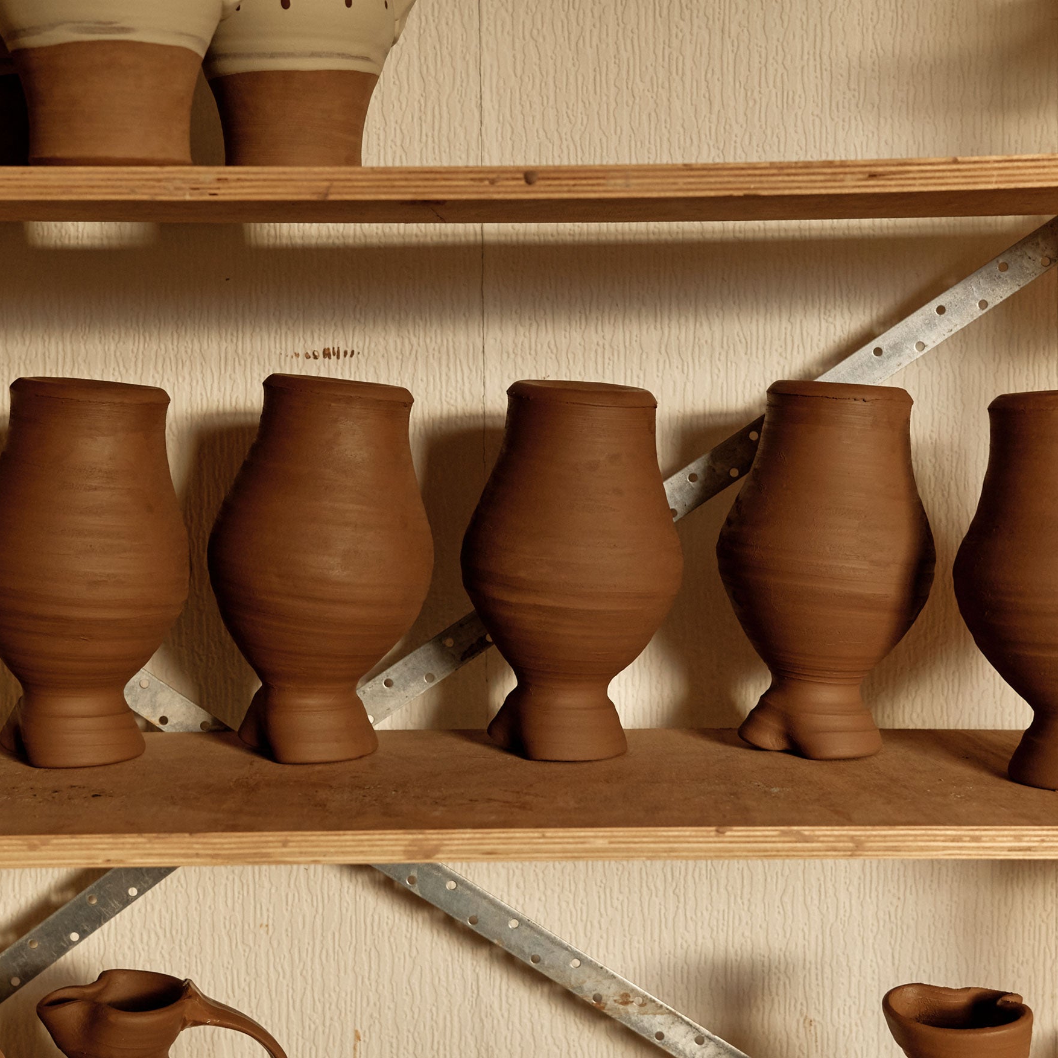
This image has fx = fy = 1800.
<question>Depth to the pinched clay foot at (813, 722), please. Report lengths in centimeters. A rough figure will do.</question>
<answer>113 cm</answer>
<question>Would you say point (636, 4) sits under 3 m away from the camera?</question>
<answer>yes</answer>
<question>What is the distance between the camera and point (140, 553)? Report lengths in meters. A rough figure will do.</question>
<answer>1.09 m</answer>
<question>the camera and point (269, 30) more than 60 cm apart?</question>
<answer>yes</answer>
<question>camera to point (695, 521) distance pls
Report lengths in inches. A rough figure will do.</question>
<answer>50 in</answer>
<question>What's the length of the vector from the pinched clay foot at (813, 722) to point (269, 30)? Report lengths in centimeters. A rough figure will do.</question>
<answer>54 cm</answer>
